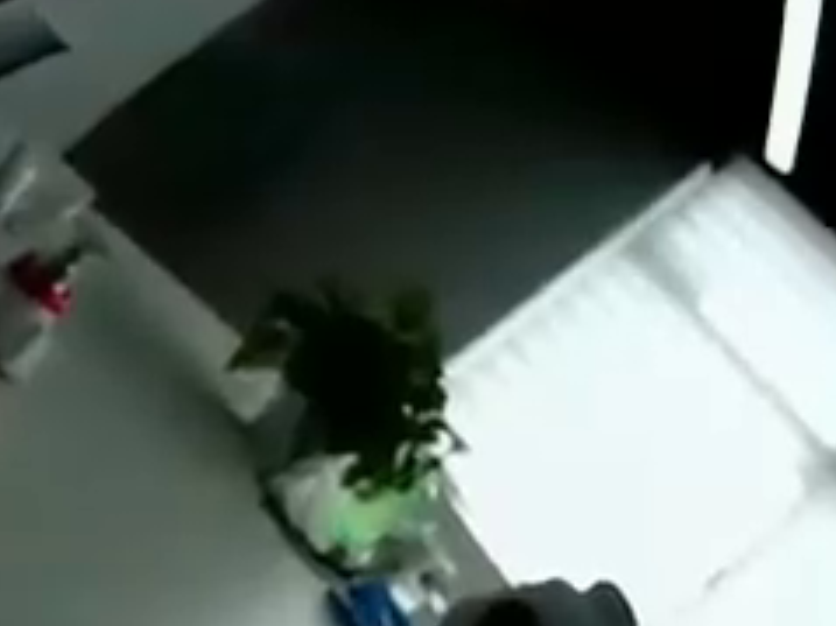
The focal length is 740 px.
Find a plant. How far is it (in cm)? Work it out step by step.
Pixel: (358, 361)
Endpoints: (324, 284), (359, 491)
Span in pixels = sqrt((359 - 324)**2 + (491 - 284)**2) = 210 px
Actual span ~ 34.0 cm
Distance = focal length * actual span / span in pixels = 740 * 34.0 / 210 = 119.8 cm
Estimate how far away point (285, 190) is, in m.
3.180
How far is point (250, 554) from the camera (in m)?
0.817
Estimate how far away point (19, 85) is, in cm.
253.7
